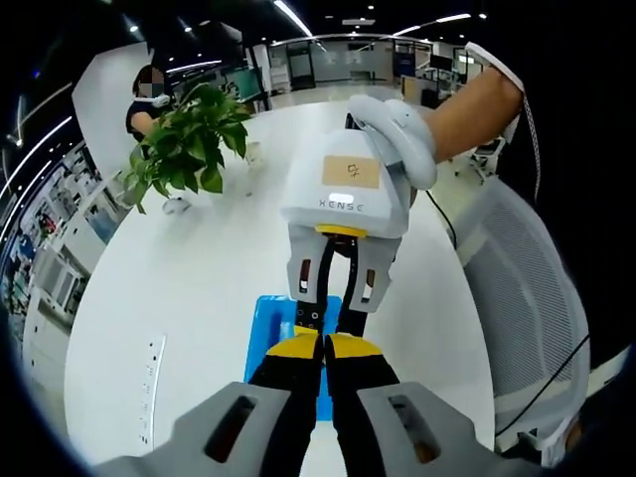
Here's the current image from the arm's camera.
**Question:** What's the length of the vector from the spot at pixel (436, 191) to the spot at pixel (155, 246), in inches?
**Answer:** Somewhere around 76.5 in.

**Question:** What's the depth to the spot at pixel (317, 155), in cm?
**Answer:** 9.4 cm or so.

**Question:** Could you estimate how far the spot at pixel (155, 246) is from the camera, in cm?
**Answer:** About 47.5 cm.

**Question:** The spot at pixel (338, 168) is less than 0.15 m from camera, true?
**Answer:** yep

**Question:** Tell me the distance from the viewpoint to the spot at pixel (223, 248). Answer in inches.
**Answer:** 17.1 in.

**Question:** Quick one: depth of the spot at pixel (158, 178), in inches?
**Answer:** Maybe 14.9 in.

